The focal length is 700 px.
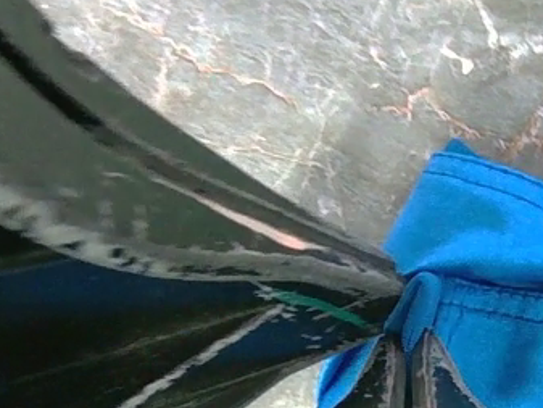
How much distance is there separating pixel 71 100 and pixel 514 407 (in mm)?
112

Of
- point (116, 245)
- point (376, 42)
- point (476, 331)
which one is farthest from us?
point (376, 42)

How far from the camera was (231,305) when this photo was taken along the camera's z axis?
113 mm

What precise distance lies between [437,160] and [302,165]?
0.145 feet

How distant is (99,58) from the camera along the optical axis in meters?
0.228

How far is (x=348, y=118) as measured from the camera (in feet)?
0.634

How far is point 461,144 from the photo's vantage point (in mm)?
177

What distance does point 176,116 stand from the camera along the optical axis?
0.214 m

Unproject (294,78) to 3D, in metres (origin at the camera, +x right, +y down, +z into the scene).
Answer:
(0.007, -0.035, 0.202)

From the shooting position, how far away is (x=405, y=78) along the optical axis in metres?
0.189

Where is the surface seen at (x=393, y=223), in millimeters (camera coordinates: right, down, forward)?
(29, 5, 165)

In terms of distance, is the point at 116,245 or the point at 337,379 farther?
the point at 337,379

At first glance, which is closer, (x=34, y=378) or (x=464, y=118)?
(x=34, y=378)

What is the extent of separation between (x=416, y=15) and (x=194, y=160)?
0.358 ft

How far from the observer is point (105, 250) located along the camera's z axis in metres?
0.076

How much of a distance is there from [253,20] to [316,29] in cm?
2.0

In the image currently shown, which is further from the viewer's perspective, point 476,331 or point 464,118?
point 464,118

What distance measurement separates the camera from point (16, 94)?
7.4 cm

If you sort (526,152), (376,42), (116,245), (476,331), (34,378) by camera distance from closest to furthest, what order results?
(116,245), (34,378), (476,331), (526,152), (376,42)

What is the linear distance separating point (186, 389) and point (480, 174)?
0.082 metres

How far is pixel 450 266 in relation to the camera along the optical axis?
0.491 feet

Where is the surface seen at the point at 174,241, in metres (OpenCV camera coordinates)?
(-0.011, 0.005, 0.087)

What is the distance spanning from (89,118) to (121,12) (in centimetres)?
14.7
